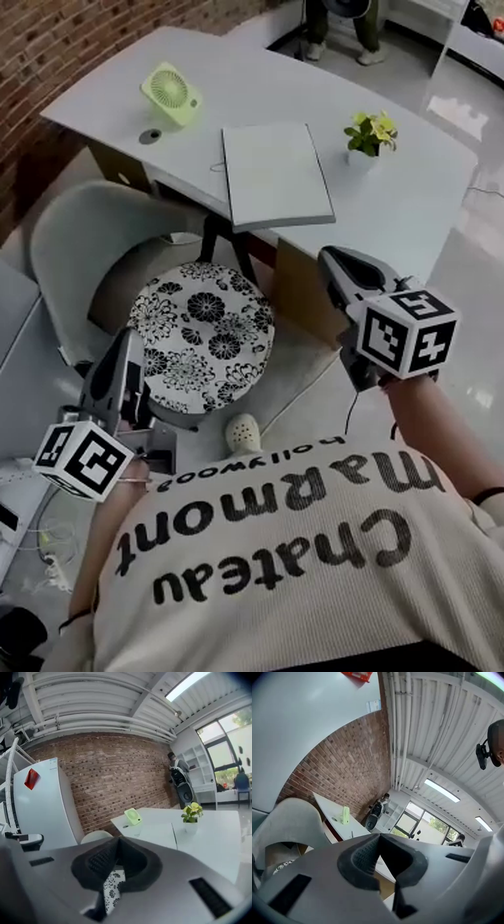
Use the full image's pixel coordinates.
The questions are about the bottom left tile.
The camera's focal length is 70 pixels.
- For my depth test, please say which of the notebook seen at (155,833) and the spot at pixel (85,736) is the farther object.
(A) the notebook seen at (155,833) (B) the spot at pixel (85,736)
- B
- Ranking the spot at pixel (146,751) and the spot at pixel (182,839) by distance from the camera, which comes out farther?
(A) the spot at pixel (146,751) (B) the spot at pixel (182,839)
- A
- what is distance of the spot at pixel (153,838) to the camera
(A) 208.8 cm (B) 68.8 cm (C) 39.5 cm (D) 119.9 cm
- C
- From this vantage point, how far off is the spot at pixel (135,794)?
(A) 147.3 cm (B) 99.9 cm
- A
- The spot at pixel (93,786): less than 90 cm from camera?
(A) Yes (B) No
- B
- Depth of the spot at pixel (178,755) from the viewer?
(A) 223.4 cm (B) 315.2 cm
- A
